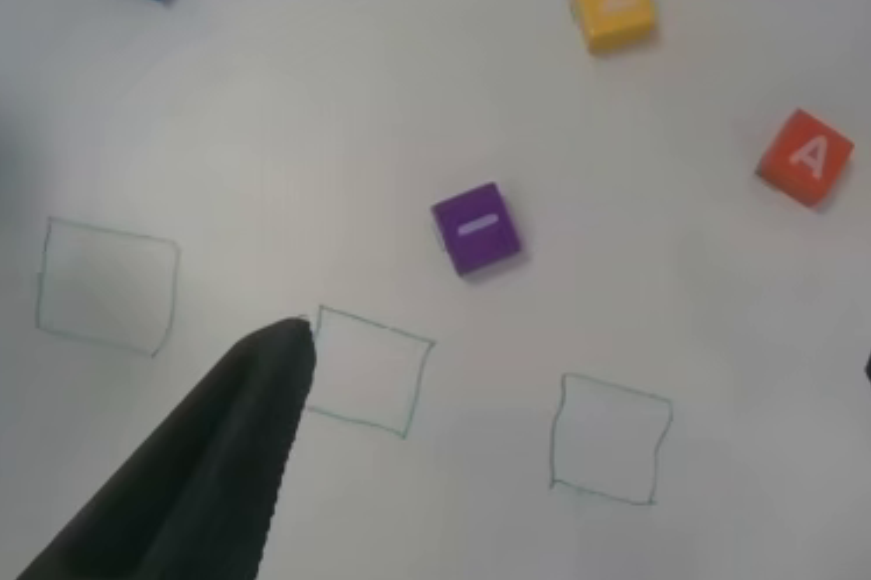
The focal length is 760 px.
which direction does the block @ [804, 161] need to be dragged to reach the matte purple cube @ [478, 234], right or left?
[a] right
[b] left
[b] left
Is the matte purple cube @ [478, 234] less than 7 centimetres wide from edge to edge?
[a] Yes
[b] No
[a] Yes
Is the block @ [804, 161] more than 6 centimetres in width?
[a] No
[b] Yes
[a] No
